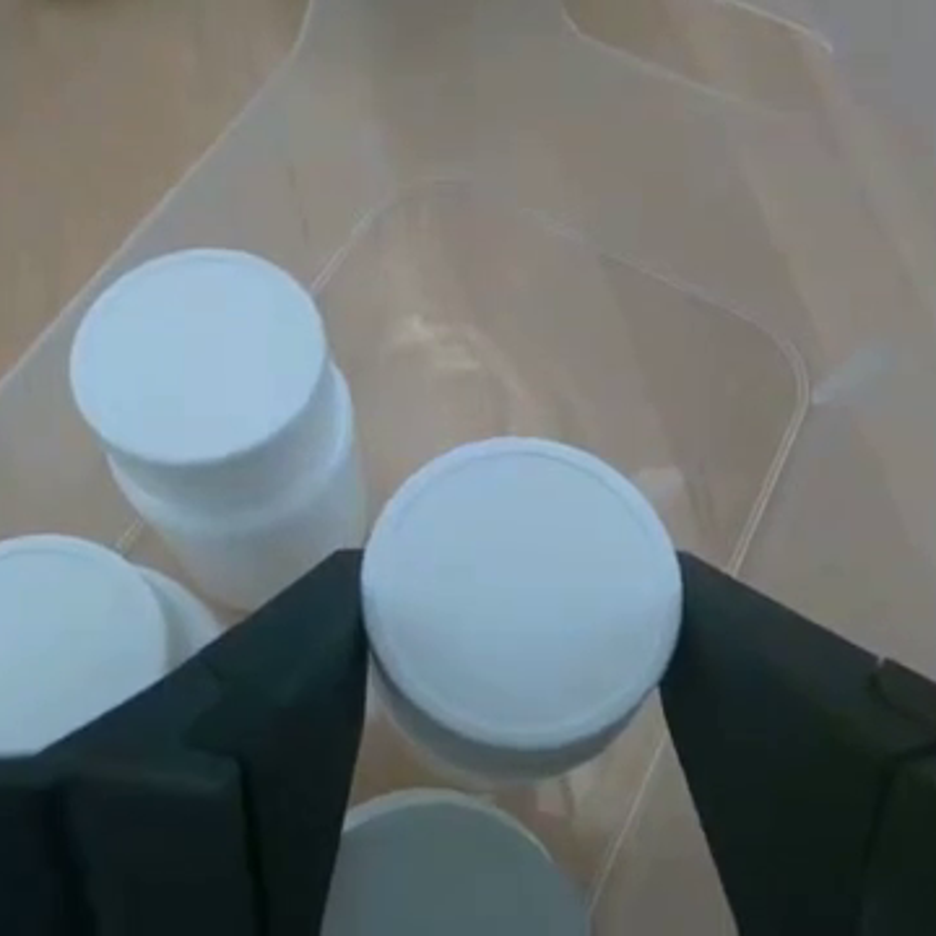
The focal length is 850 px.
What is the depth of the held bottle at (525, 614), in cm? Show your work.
Physical size ≈ 3.9 cm
Edges: (496, 441), (552, 774)
Apparent size = √((552 - 496)² + (774 - 441)²) = 338 px
Depth = focal length × physical size / apparent size = 850 × 3.9 / 338 = 9.8 cm
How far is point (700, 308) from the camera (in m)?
0.214
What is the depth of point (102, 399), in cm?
11.7
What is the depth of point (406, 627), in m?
0.093
